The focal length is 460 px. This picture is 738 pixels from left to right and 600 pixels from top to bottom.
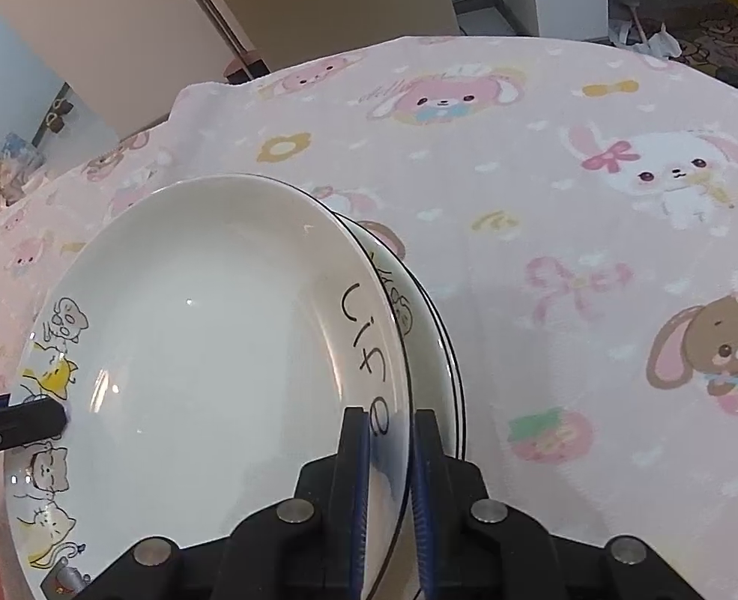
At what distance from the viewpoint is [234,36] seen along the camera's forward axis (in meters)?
1.236

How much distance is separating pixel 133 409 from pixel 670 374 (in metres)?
0.222

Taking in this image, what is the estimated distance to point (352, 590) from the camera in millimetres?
64

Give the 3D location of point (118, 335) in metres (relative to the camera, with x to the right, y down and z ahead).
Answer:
(-0.120, 0.017, 0.197)

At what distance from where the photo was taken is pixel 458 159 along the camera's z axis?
22.3 centimetres

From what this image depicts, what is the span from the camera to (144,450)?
0.173 m

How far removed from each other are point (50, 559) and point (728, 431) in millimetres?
285

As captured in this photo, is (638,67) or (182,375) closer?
(182,375)

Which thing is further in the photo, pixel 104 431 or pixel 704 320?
pixel 104 431

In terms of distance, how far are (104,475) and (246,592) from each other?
161 millimetres

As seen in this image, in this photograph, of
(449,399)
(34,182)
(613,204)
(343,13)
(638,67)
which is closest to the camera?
(449,399)

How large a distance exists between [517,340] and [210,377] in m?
0.120

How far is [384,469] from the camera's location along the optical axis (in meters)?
0.115

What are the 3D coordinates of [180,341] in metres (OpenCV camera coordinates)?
(-0.079, 0.017, 0.182)

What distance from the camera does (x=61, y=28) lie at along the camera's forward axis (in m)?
1.212

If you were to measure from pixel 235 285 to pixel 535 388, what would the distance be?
12.2 centimetres

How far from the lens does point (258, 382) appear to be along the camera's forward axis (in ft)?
0.526

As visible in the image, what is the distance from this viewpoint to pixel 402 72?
0.271 meters

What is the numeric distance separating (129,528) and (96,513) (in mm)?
21

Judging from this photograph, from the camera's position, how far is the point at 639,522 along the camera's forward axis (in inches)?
4.98

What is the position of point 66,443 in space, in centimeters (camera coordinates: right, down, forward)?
(-14.8, 7.0, 18.1)

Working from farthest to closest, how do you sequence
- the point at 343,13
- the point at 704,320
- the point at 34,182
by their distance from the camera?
the point at 34,182 > the point at 343,13 > the point at 704,320
